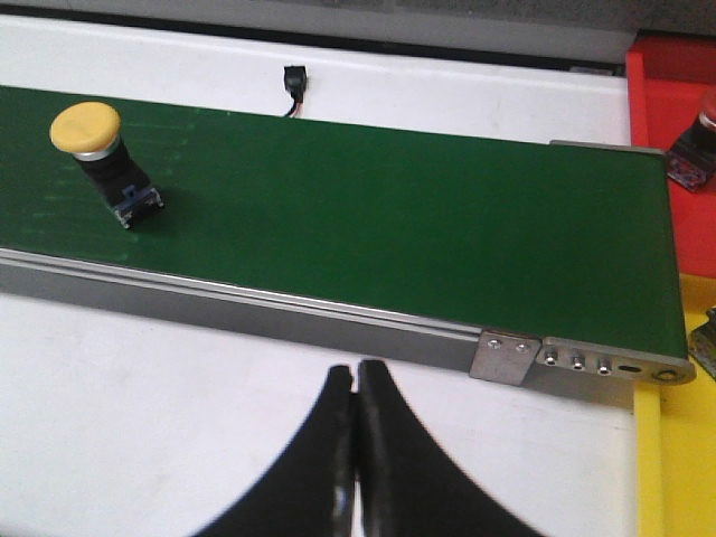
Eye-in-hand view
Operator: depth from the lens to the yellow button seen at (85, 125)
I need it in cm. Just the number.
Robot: 30.5
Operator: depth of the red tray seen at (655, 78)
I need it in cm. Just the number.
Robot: 50.9
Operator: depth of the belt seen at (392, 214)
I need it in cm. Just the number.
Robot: 35.8
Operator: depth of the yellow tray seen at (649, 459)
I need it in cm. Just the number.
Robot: 30.8
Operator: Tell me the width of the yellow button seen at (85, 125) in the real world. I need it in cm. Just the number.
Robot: 3.7
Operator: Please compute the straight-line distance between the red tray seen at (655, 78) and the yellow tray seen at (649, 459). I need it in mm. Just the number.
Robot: 358
